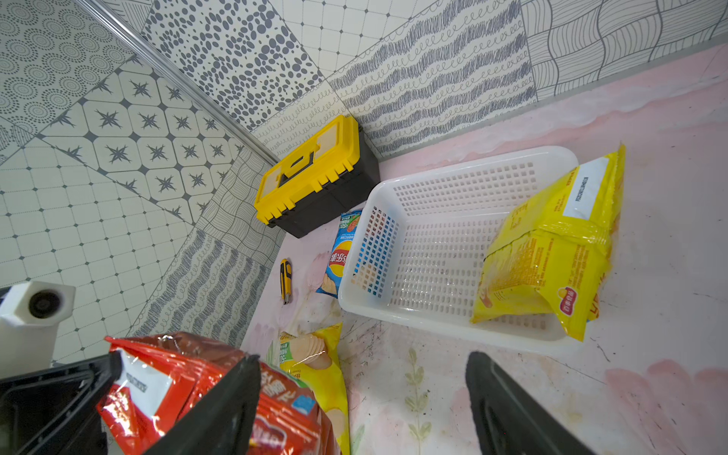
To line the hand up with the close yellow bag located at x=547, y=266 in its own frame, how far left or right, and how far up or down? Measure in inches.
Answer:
6.6 inches to the right, 1.9 inches down.
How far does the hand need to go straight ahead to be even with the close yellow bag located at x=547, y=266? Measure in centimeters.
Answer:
~12.8 centimeters.
